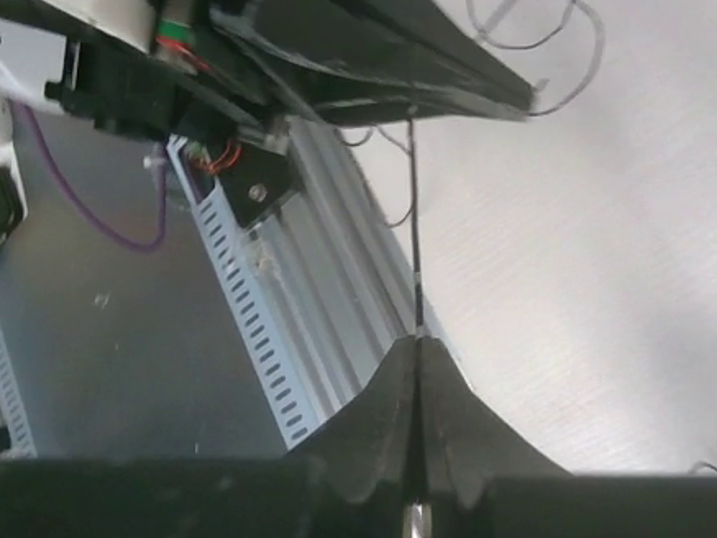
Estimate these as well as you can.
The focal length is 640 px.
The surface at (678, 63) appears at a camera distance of 35 cm.
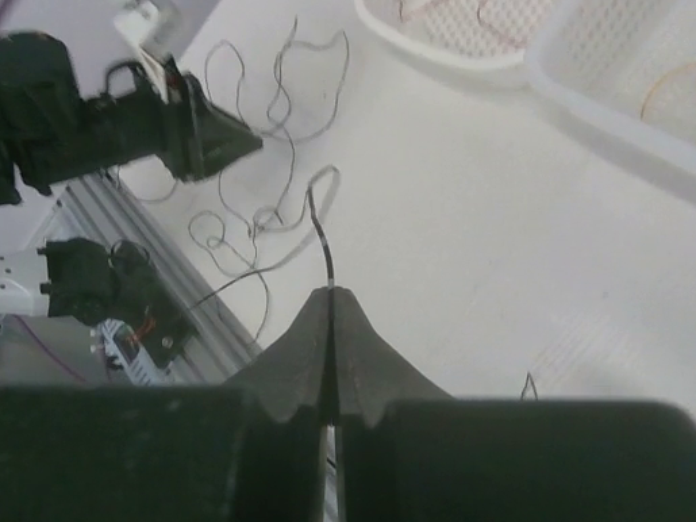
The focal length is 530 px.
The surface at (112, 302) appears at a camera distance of 60 cm.
